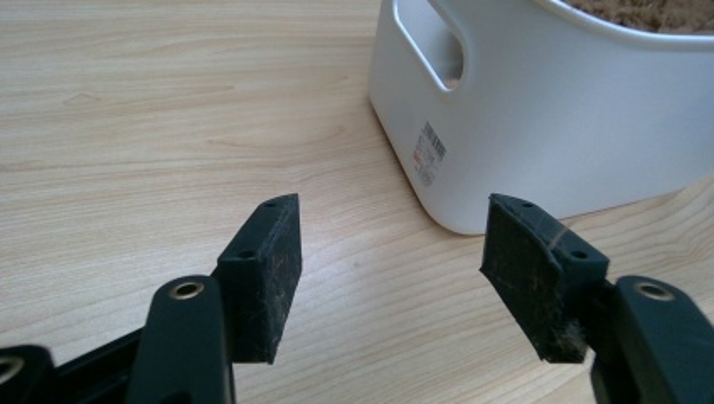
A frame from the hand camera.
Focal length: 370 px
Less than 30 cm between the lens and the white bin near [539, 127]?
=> Yes.
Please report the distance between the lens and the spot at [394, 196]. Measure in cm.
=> About 25.4 cm.
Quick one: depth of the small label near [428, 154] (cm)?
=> The small label near [428, 154] sits about 21.4 cm away.
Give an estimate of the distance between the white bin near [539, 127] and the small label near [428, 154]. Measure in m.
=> 0.070 m
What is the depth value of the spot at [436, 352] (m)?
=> 0.196 m.
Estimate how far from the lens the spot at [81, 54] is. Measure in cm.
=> Its depth is about 27.9 cm.
